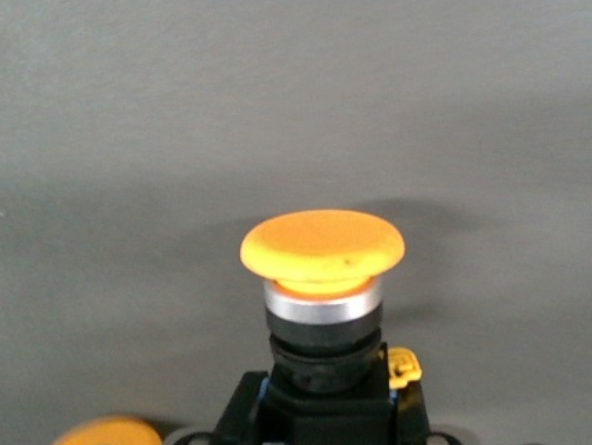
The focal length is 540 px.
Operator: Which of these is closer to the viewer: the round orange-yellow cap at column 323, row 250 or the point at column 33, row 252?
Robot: the round orange-yellow cap at column 323, row 250
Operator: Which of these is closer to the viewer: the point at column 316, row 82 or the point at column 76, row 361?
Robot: the point at column 316, row 82
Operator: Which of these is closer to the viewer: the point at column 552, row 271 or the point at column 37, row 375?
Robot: the point at column 552, row 271
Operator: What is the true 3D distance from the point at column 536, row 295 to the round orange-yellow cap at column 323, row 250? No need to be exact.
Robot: approx. 100 mm
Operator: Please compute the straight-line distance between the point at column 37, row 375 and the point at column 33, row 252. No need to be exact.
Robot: approx. 50 mm
